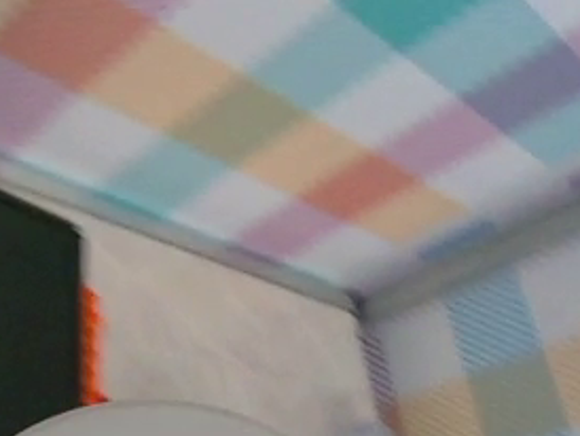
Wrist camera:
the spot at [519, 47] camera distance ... 0.699 meters.
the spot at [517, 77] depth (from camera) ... 0.732 meters.
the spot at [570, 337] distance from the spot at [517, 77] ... 0.310 meters.
